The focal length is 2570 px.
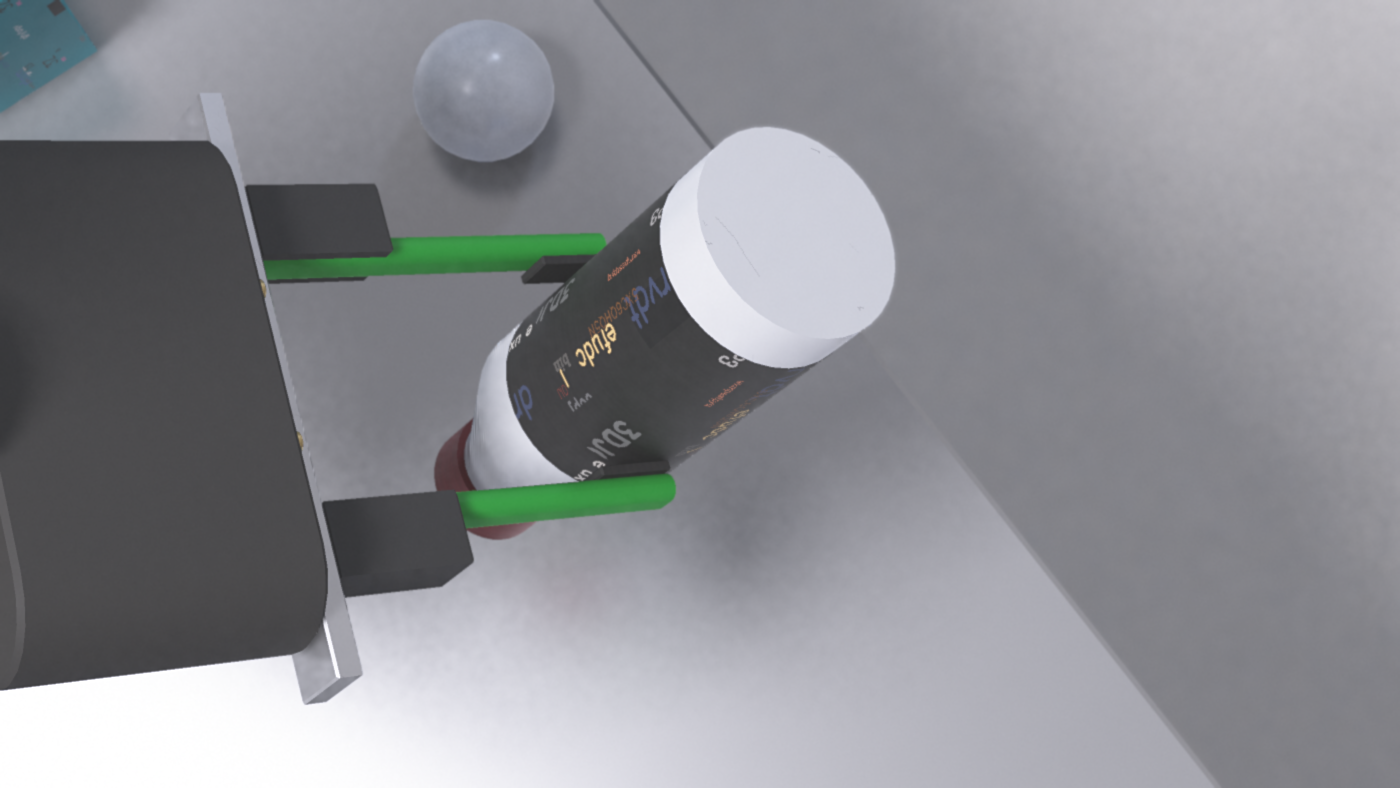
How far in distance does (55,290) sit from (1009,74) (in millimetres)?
1014

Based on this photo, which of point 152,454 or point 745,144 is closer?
point 152,454

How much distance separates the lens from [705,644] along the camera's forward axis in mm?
772

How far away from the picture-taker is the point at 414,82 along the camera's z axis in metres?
0.778

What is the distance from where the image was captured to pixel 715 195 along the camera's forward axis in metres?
0.527

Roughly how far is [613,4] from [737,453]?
72.5 cm

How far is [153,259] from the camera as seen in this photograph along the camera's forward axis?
0.514 m

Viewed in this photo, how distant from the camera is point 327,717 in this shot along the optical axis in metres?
0.769

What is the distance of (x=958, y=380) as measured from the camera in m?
1.423

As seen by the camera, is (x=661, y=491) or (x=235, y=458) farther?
(x=661, y=491)

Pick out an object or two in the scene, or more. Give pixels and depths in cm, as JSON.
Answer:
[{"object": "ball", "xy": [483, 90], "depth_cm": 76.2}]

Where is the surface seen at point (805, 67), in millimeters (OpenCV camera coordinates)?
(60, -185, 1457)

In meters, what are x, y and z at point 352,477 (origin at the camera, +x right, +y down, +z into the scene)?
(-0.106, 0.025, 0.783)

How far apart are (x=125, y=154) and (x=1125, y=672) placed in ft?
1.220

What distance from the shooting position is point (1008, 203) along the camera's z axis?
1441 mm

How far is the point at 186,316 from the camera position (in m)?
0.513

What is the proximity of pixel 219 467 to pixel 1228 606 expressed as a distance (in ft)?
3.208

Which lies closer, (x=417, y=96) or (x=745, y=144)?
(x=745, y=144)
